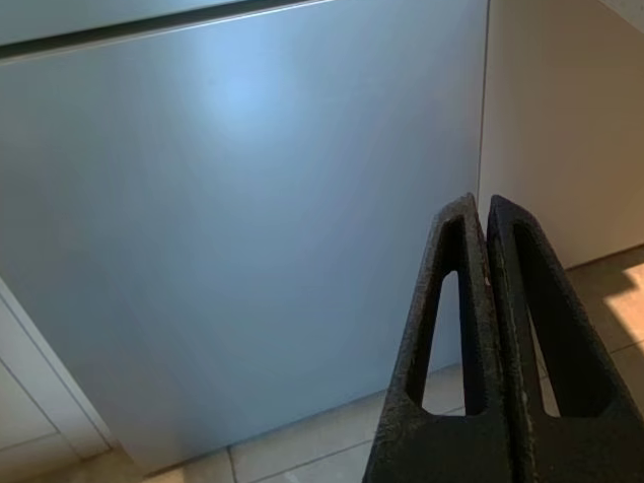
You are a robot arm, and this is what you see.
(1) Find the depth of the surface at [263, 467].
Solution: 1197 millimetres.
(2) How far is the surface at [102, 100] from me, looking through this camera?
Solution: 717 millimetres.
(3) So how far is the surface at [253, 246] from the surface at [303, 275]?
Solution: 100 millimetres.
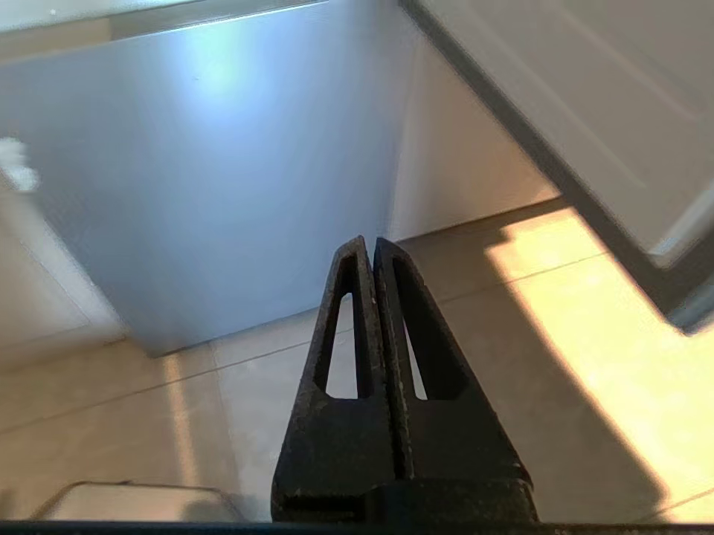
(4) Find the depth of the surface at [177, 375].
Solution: 1156 millimetres.
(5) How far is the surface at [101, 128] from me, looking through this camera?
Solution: 659 millimetres.
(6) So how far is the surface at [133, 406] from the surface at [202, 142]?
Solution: 699 millimetres.
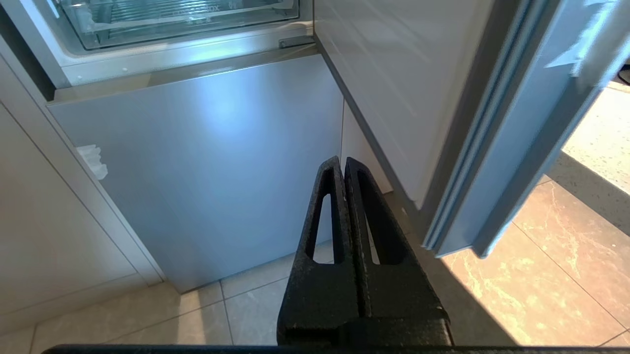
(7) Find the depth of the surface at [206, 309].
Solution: 1114 millimetres.
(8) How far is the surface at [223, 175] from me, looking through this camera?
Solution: 856 millimetres.
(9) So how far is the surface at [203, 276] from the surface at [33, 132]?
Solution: 657 millimetres.
